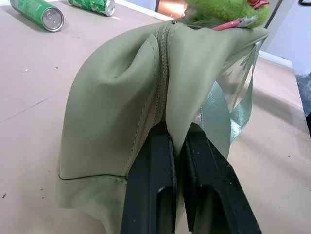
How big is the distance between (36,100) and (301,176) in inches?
14.68

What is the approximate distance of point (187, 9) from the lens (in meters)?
0.118

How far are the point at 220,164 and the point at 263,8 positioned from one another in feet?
0.342

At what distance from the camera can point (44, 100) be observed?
0.258 meters

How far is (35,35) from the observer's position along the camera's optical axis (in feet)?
1.294

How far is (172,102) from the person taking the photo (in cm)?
8.1

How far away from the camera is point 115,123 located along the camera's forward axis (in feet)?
0.311

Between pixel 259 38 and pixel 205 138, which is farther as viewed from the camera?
pixel 259 38

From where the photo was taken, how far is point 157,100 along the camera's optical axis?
0.094 m

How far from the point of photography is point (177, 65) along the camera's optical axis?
0.084 meters

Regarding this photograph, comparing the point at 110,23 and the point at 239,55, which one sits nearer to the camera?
the point at 239,55

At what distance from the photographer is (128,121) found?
0.315ft

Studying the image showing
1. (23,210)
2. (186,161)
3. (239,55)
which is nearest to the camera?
(186,161)

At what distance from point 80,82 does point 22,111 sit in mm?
194

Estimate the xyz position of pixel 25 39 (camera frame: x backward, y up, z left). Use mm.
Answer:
(-375, 156, 262)

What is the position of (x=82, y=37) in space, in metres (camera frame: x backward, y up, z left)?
(-0.434, 0.183, 0.170)

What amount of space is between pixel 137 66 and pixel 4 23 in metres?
0.484
